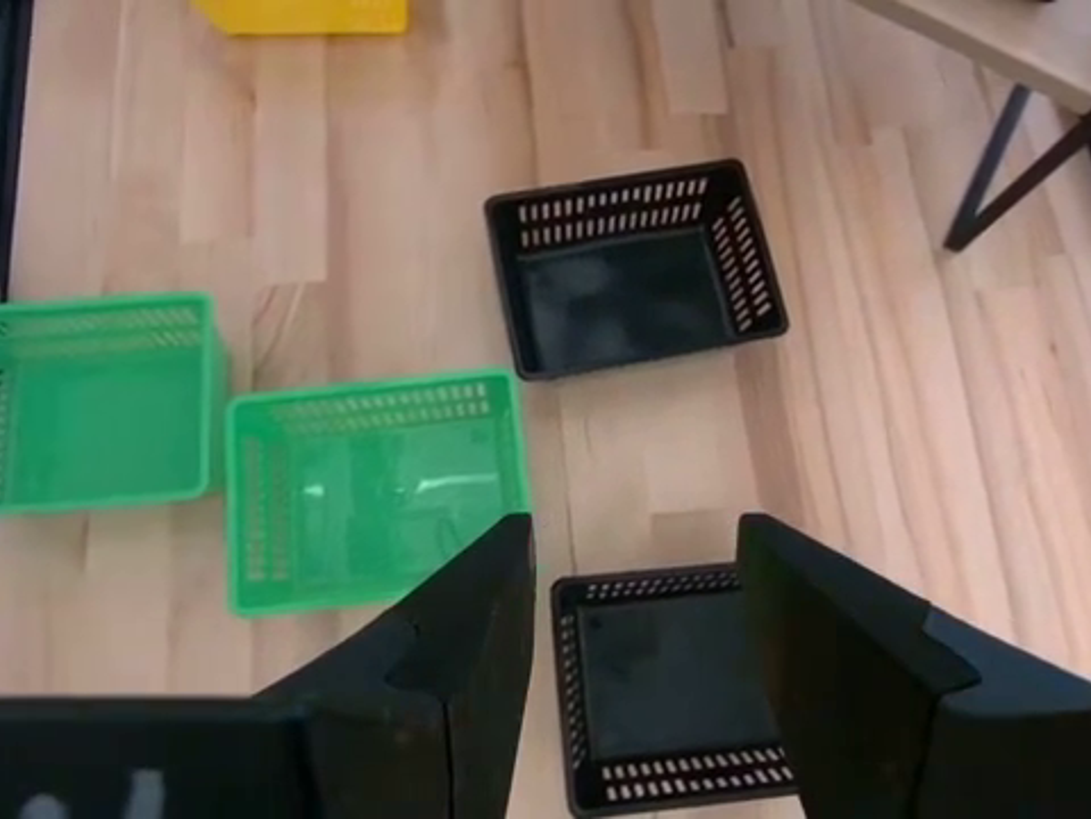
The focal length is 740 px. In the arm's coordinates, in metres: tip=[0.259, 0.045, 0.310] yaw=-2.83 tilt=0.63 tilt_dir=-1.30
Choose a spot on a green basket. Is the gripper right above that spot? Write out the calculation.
Green basket: at (378, 467)
Spot straight below the gripper: (578, 597)
Gap right in the picture ≈ -0.117 m
Gap up in the picture ≈ 0.074 m
Picture right, in the arm's axes = (cos(yaw), sin(yaw)) = (cos(-2.83), sin(-2.83)) = (-0.952, -0.307)
Picture up, in the arm's axes = (-sin(yaw), cos(yaw)) = (0.307, -0.952)
Move = gap right * picture right + gap up * picture up = -0.117 * (-0.952, -0.307) + 0.074 * (0.307, -0.952) = (0.134, -0.035) m
Goal = tip + move = (0.259, 0.045) + (0.134, -0.035) = (0.393, 0.010) m
Length of the move = sqrt(0.134^2 + (-0.035)^2) = 0.138 m
Lined up (within 0.02 m)? 0.138 >= 0.02, so no
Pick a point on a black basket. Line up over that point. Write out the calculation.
Black basket: at (635, 265)
Spot straight below the gripper: (578, 597)
Gap right in the picture ≈ 0.038 m
Gap up in the picture ≈ 0.208 m
Picture right, in the arm's axes = (cos(yaw), sin(yaw)) = (cos(-2.83), sin(-2.83)) = (-0.952, -0.307)
Picture up, in the arm's axes = (-sin(yaw), cos(yaw)) = (0.307, -0.952)
Move = gap right * picture right + gap up * picture up = 0.038 * (-0.952, -0.307) + 0.208 * (0.307, -0.952) = (0.028, -0.210) m
Goal = tip + move = (0.259, 0.045) + (0.028, -0.210) = (0.287, -0.165) m
Length of the move = sqrt(0.028^2 + (-0.210)^2) = 0.212 m
Lined up before moving (within 0.02 m)? 0.212 >= 0.02, so no
